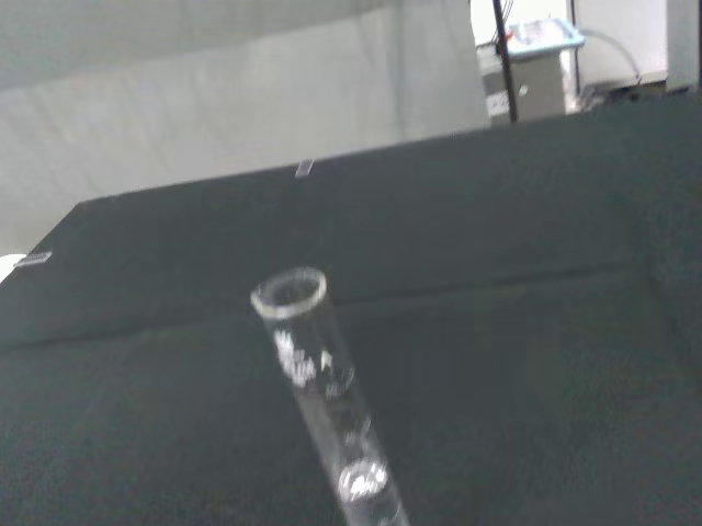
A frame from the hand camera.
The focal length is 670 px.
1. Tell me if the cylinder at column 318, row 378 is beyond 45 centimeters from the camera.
no
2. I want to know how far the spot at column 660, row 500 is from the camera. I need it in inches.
14.1 inches
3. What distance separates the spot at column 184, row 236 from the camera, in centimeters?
78.1 centimeters
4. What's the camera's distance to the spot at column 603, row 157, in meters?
0.695 meters
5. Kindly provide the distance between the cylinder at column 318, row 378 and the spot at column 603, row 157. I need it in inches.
21.2 inches
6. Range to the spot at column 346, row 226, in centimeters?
70.4 centimeters
